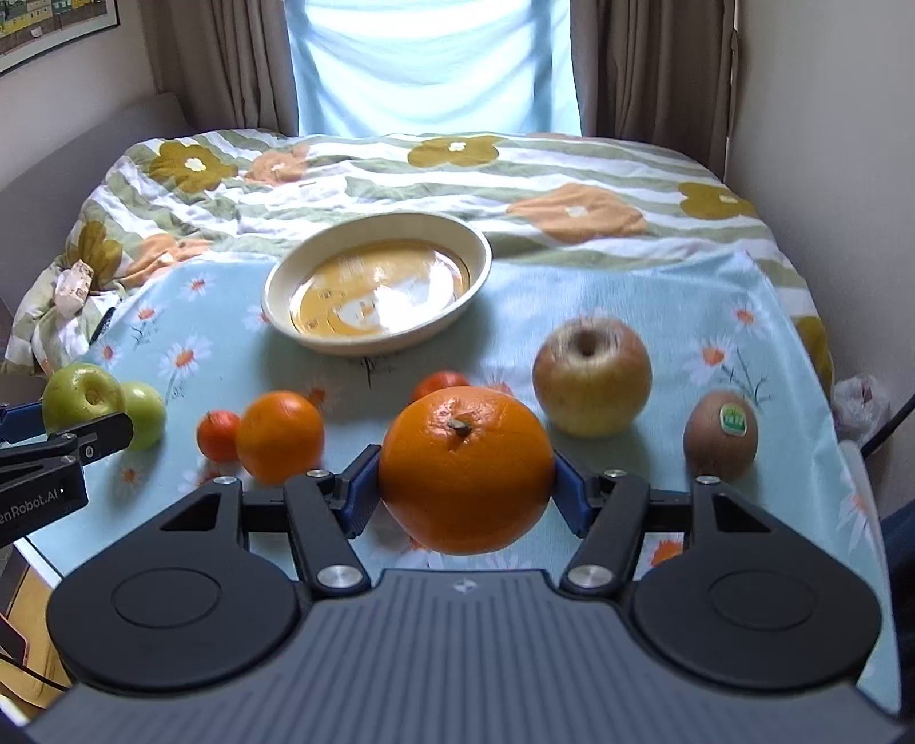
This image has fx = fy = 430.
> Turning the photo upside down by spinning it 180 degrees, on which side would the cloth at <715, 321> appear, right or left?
left
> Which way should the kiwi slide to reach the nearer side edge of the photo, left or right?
right
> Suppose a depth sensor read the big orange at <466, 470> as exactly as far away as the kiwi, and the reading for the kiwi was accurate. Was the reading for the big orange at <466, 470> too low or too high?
too high
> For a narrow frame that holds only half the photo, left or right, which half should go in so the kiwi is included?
right
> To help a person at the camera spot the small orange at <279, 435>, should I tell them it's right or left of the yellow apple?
left
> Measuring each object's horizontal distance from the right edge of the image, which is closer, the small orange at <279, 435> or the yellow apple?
the yellow apple
